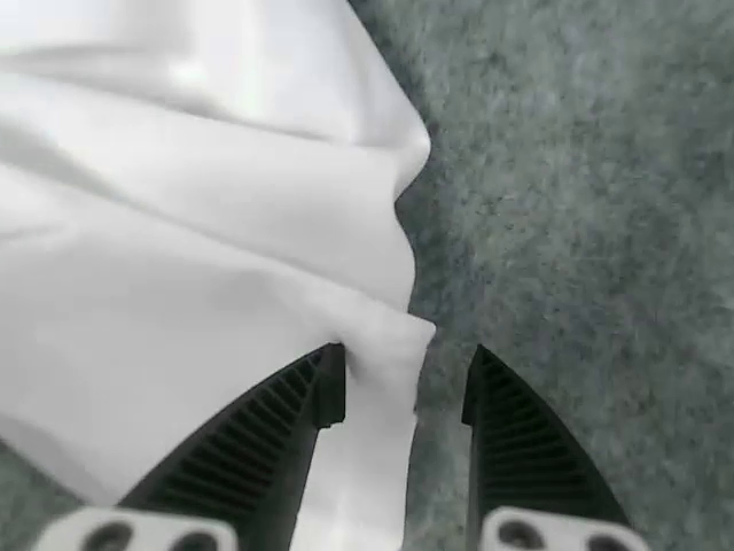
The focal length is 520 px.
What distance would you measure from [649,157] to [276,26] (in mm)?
101

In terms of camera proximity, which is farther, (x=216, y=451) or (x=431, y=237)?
(x=431, y=237)

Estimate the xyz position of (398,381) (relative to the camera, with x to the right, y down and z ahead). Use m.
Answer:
(0.006, 0.029, 0.144)

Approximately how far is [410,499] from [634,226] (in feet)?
0.326

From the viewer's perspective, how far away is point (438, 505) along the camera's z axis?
0.152 metres

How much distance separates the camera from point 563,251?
0.140 metres

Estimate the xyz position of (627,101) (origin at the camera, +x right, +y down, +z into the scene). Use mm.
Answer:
(64, -45, 134)

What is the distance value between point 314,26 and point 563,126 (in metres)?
0.068

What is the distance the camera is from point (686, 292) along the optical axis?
0.143m

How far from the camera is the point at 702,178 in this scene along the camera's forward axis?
0.138 metres

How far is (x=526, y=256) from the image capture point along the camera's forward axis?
14.0cm

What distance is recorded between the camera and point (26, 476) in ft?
0.487

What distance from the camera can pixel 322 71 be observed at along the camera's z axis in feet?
0.419

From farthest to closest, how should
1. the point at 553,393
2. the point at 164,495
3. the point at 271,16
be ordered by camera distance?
1. the point at 553,393
2. the point at 271,16
3. the point at 164,495

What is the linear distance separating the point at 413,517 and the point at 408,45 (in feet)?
0.428

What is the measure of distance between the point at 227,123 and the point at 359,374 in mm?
75

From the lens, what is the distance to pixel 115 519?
2.83 inches

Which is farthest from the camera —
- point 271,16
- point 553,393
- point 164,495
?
point 553,393

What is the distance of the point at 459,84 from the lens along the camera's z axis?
132 mm

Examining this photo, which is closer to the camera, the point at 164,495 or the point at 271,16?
the point at 164,495

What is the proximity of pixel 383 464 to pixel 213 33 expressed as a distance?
123 mm

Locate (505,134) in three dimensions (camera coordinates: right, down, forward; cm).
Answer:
(3.3, -3.7, 13.5)
